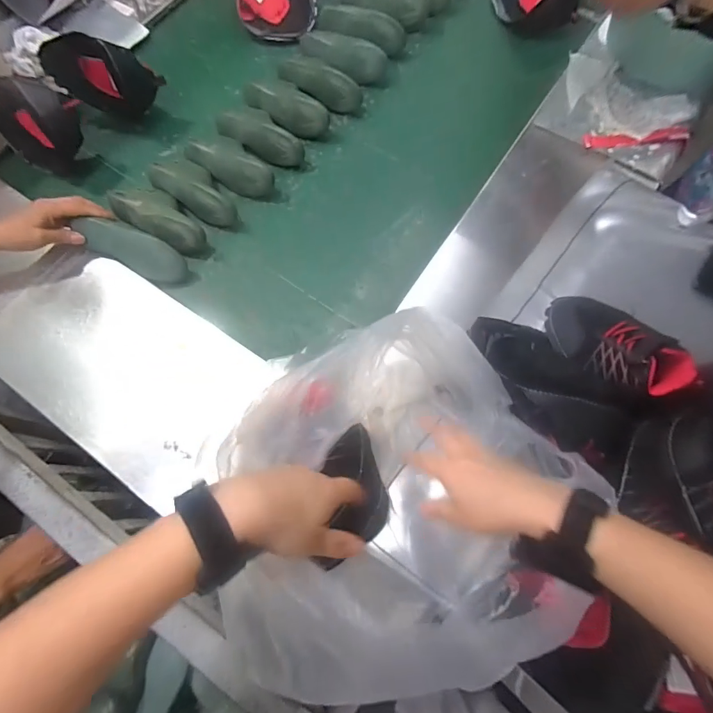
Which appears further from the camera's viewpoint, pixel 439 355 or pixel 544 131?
pixel 544 131

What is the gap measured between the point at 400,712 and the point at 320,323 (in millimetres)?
475

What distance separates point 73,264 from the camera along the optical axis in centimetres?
66.5

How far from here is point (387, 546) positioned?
0.507 metres

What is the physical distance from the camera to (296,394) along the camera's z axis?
0.410 meters

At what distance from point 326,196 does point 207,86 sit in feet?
1.256

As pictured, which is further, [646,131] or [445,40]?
[445,40]

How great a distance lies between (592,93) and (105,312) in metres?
0.932

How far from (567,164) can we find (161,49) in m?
0.836

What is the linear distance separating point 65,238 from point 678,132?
3.370ft

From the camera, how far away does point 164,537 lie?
0.256m

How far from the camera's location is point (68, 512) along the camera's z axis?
0.467m

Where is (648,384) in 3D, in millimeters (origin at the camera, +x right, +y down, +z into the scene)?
(354, 34, 513)

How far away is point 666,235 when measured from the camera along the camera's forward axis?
2.136 ft

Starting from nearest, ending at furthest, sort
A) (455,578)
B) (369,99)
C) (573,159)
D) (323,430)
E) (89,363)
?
(323,430) → (455,578) → (89,363) → (573,159) → (369,99)

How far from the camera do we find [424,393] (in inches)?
22.19

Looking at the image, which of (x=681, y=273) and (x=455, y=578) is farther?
(x=681, y=273)

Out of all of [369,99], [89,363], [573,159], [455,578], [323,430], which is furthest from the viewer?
[369,99]

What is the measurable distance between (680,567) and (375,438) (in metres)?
0.350

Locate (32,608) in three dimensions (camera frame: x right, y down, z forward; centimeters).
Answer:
(-17.6, 13.6, 22.4)

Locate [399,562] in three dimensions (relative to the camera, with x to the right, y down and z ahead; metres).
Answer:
(0.050, 0.245, 0.501)

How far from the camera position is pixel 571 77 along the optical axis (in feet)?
2.528

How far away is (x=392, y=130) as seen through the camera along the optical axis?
0.798 meters
